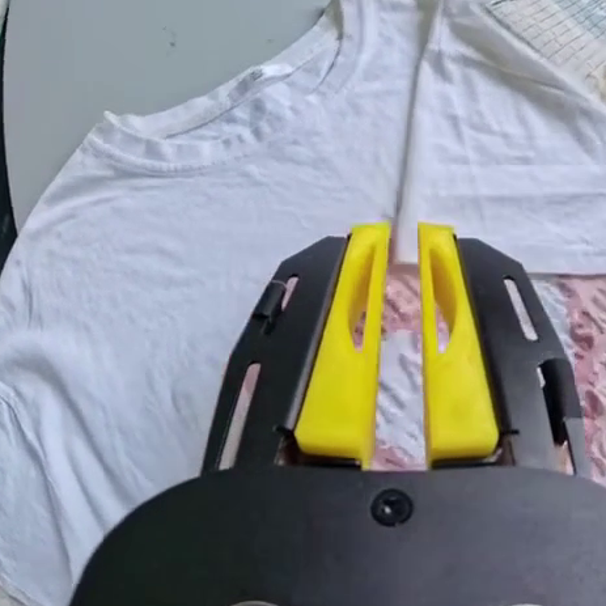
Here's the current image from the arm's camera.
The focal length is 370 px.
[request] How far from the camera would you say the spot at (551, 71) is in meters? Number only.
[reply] 0.303
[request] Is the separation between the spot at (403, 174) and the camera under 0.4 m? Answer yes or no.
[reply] yes
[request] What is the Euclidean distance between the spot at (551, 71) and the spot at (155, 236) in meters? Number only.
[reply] 0.474
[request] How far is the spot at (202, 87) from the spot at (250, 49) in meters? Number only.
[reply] 0.076
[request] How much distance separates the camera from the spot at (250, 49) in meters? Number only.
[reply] 0.370
